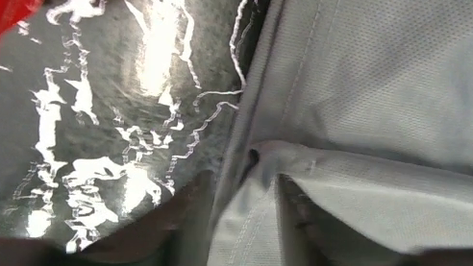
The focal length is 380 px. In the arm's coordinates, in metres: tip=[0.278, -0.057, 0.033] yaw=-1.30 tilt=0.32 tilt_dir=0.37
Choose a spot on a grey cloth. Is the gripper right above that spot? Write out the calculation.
Grey cloth: at (399, 96)
Going straight down, the gripper lands at: (246, 151)
Offset right in the picture ≈ 0.062 m
Offset up in the picture ≈ 0.029 m
Picture right, in the arm's axes = (cos(yaw), sin(yaw)) = (cos(-1.30), sin(-1.30)) = (0.267, -0.964)
Picture up, in the arm's axes = (-sin(yaw), cos(yaw)) = (0.964, 0.267)
Move = offset right × picture right + offset up × picture up = 0.062 × (0.267, -0.964) + 0.029 × (0.964, 0.267) = (0.045, -0.052) m
Target = tip + move = (0.278, -0.057) + (0.045, -0.052) = (0.323, -0.109) m
Distance to move = √(0.045² + (-0.052)²) = 0.069 m
Lined up (within 0.02 m)? 0.069 ≥ 0.02, so no
